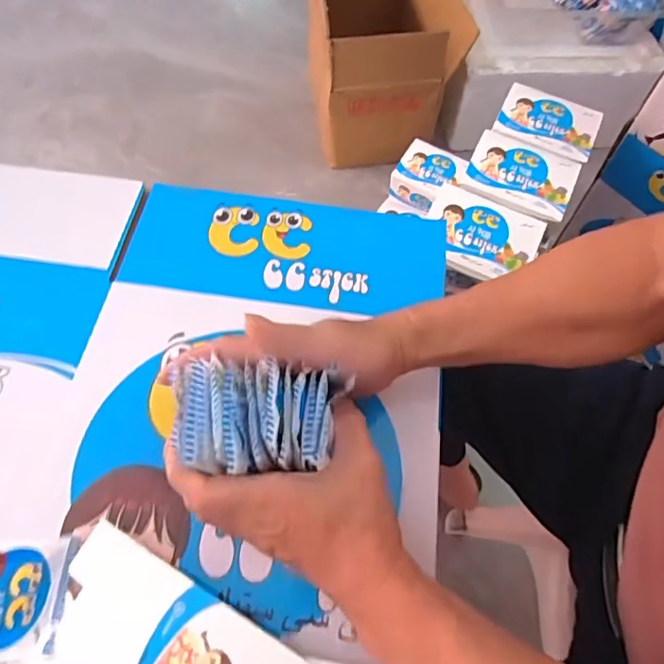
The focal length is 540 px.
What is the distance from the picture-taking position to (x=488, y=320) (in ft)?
1.308

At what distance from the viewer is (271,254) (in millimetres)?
500

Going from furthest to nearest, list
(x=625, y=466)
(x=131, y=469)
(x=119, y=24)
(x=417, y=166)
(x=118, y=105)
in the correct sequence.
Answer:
(x=119, y=24), (x=118, y=105), (x=417, y=166), (x=625, y=466), (x=131, y=469)

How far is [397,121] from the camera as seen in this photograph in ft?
3.753

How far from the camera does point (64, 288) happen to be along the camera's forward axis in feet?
1.588

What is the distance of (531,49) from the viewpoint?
1.095 metres

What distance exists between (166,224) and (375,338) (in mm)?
255

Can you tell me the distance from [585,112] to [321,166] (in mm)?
661

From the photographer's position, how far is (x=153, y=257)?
498 millimetres

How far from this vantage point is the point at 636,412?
52.3cm

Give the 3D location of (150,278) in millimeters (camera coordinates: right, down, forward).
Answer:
(-161, -54, 491)

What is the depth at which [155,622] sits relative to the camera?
0.384 metres

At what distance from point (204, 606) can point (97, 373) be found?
0.194m

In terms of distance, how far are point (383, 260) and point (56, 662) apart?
358 millimetres

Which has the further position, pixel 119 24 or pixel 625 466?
pixel 119 24

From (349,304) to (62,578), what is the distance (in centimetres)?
27.8

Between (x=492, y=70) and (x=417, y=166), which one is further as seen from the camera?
(x=492, y=70)

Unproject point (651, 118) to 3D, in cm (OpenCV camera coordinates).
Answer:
(45.6, -30.5, 69.8)

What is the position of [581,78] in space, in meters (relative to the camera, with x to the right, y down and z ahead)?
(0.555, -0.563, 1.078)

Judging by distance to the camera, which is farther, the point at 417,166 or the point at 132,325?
the point at 417,166

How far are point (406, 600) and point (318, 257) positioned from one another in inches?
10.99

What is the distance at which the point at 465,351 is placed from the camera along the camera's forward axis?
0.410 meters

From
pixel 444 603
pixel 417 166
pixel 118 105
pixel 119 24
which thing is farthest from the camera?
pixel 119 24
